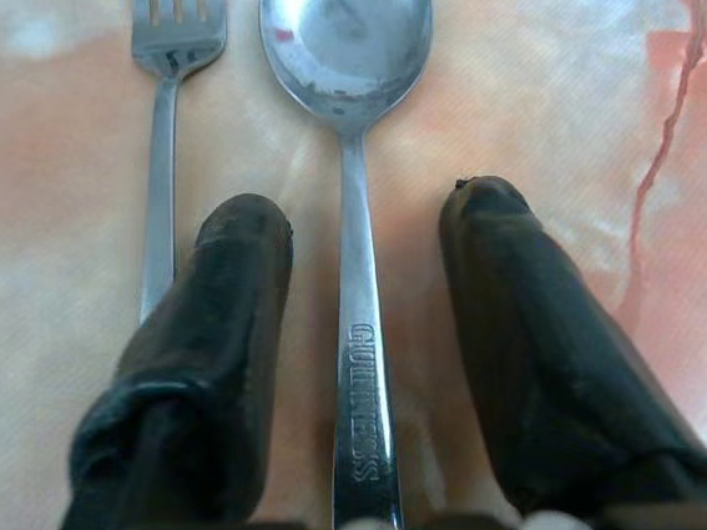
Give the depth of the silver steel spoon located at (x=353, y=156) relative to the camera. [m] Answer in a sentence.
Looking through the camera, the silver steel spoon located at (x=353, y=156) is about 0.105 m away.
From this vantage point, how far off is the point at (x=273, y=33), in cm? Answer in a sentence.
Seen from the camera, the point at (x=273, y=33) lies at a depth of 11.4 cm.
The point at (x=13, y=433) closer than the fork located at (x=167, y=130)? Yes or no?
Yes
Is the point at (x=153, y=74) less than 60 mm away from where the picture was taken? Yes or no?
No
